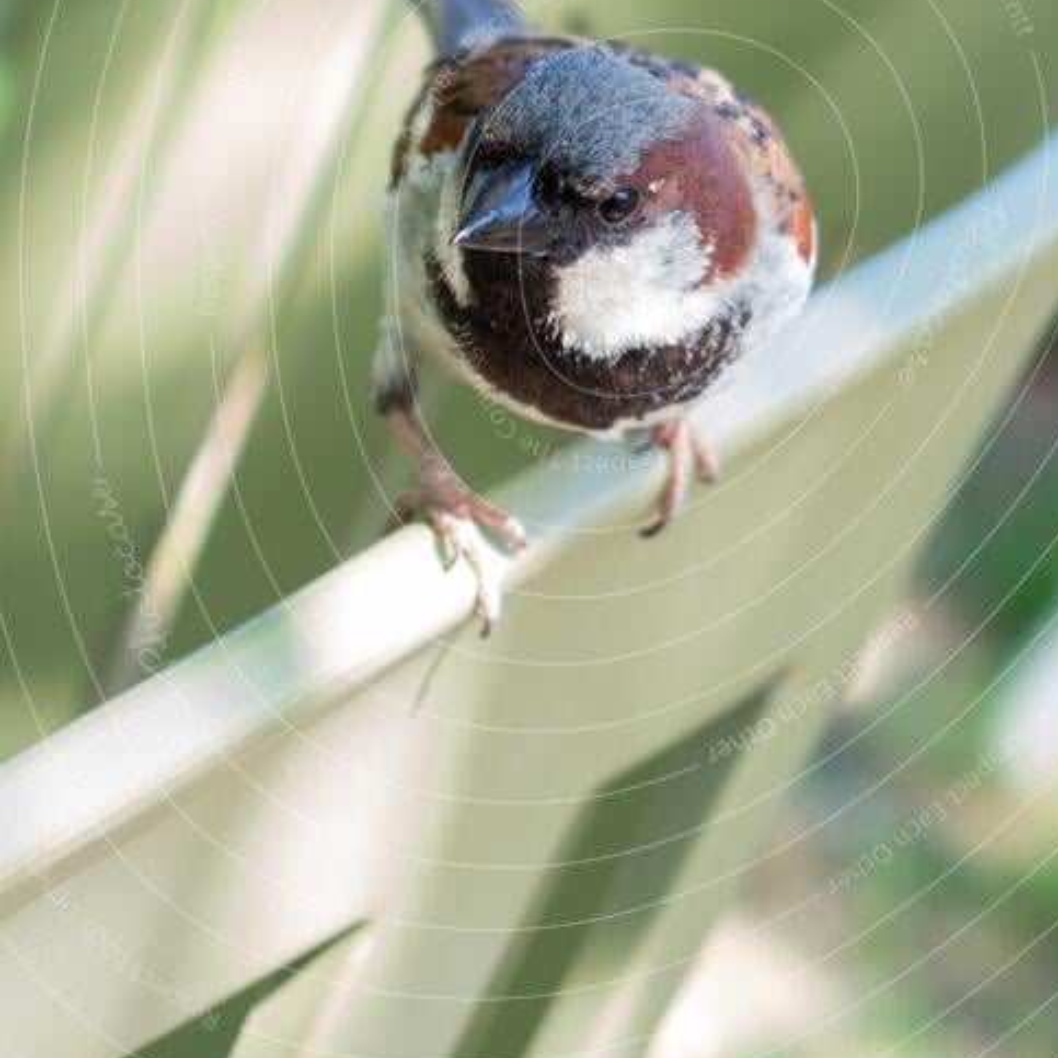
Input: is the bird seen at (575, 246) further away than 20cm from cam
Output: Yes.
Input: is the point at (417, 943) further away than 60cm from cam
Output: No.
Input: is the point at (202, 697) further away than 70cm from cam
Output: No.
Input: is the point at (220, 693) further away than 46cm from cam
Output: No.
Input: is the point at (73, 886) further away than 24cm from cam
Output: Yes.
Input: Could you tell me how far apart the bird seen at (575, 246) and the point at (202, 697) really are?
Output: I'd say 0.087m.
